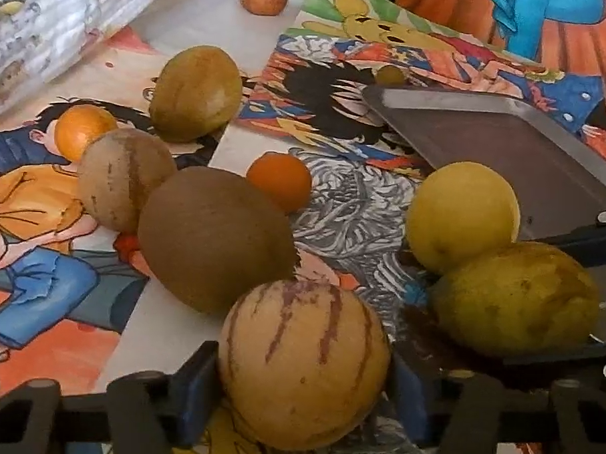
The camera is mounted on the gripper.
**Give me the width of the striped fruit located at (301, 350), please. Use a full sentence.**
For the striped fruit located at (301, 350), the width is 4.7 cm.

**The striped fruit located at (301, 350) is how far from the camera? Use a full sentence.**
Looking through the camera, the striped fruit located at (301, 350) is about 12.6 cm away.

